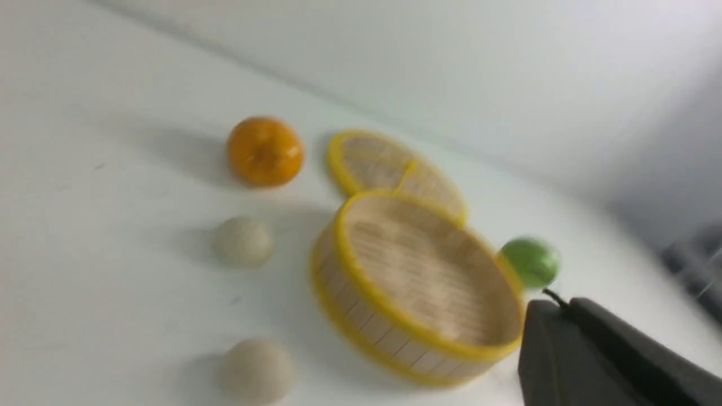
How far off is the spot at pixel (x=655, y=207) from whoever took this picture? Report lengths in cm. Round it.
about 125 cm
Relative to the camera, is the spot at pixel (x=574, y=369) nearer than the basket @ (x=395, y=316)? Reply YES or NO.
YES
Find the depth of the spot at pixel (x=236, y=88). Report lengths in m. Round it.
about 0.67 m
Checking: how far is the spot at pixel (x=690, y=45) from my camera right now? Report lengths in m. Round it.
about 0.92 m
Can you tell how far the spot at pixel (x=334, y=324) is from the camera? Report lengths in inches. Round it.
about 18 in
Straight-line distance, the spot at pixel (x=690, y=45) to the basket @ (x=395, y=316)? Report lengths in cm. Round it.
about 85 cm
